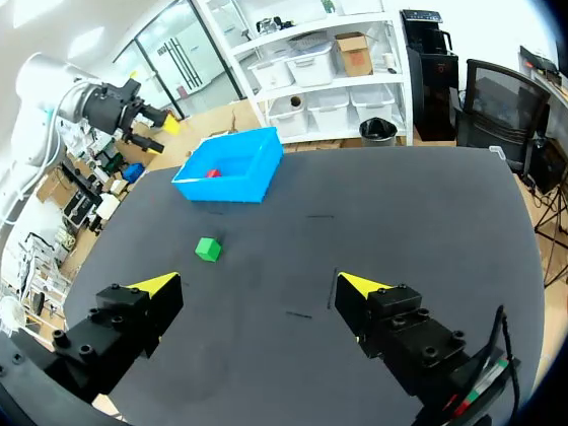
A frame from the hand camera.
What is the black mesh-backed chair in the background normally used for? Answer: It is normally used for sitting on.
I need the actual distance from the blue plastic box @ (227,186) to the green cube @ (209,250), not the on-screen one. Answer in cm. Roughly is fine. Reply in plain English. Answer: Roughly 13 cm in a straight line.
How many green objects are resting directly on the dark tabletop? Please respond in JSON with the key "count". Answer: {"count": 1}
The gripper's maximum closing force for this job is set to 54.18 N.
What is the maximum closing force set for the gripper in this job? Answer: The maximum closing force is set to 54.18 N.
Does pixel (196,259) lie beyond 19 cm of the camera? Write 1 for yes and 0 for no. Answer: 1
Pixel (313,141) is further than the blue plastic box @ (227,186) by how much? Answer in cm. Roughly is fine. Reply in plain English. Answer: Around 125 cm, I think.
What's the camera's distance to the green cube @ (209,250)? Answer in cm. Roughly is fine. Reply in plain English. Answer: Roughly 34 cm from the viewpoint.
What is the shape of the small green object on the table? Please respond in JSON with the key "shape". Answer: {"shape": "cube"}
